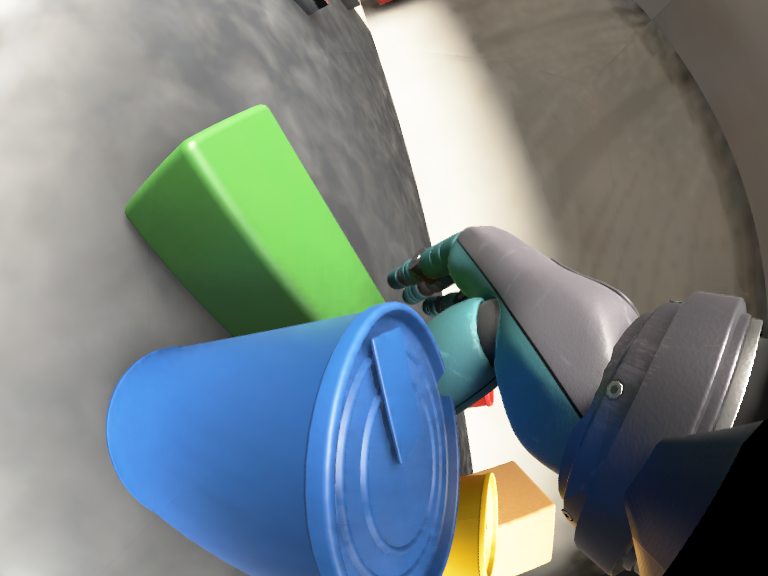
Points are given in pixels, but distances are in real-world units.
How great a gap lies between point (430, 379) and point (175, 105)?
6.36 inches

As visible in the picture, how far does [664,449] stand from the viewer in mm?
20

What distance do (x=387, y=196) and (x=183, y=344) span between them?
32.3cm

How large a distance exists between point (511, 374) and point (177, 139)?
0.16 m

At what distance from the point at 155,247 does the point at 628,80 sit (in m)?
0.92

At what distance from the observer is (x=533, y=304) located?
0.07 meters

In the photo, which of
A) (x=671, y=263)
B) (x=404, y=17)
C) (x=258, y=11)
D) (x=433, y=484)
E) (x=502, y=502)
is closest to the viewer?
(x=433, y=484)

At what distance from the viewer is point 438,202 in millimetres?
640

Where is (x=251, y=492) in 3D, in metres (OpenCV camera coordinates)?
(-0.017, 0.027, 0.030)

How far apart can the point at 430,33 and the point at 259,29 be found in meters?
0.73

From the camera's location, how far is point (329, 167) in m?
0.24

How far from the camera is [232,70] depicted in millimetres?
140

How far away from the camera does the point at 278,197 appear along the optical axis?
9.3 cm

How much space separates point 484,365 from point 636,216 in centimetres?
66.6

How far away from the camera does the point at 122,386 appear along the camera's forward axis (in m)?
0.07

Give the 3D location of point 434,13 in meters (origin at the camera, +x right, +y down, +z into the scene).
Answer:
(0.150, -0.817, 0.625)

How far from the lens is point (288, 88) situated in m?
0.20

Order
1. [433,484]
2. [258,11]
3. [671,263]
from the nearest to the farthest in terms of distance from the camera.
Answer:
[433,484] → [258,11] → [671,263]

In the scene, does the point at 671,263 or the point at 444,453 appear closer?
the point at 444,453

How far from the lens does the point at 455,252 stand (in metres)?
0.12

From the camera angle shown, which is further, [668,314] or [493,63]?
[493,63]

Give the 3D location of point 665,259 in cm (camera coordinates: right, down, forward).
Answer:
(60.2, -6.1, 44.3)
